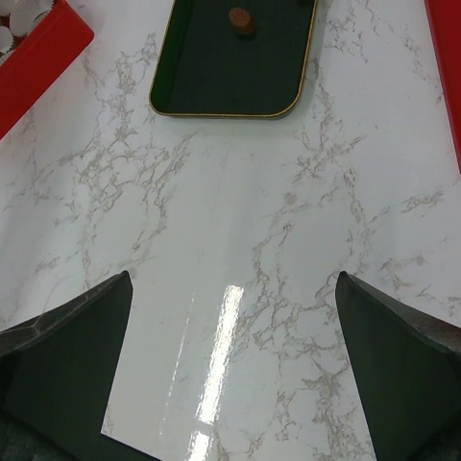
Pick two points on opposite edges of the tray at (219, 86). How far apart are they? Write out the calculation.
True size ≈ 17.7 cm
Edge pixels: (159, 56), (306, 59)
Size in the image = √((306 − 159)² + (59 − 56)²) = 147 px
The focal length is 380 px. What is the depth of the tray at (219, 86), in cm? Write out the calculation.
Distance from the camera = focal length × true size / size in the image = 380 × 17.7 / 147 = 45.8 cm
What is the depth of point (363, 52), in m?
0.399
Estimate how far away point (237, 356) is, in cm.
36.5
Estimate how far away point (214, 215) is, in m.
0.407
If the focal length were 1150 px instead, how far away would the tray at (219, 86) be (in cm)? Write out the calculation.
Distance from the camera = focal length × true size / size in the image = 1150 × 17.7 / 147 = 138.5 cm
